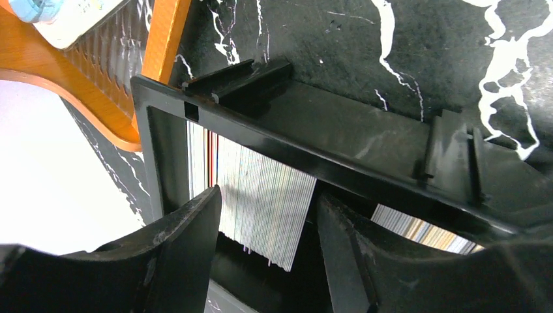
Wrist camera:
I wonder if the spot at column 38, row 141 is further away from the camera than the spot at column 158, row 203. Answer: Yes.
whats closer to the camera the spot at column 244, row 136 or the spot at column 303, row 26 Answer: spot at column 244, row 136
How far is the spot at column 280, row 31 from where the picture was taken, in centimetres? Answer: 15.6
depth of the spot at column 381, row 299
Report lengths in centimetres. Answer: 6.3
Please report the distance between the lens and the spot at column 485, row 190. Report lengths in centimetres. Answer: 8.0
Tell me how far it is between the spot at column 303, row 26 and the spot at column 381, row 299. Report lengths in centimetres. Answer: 13.3
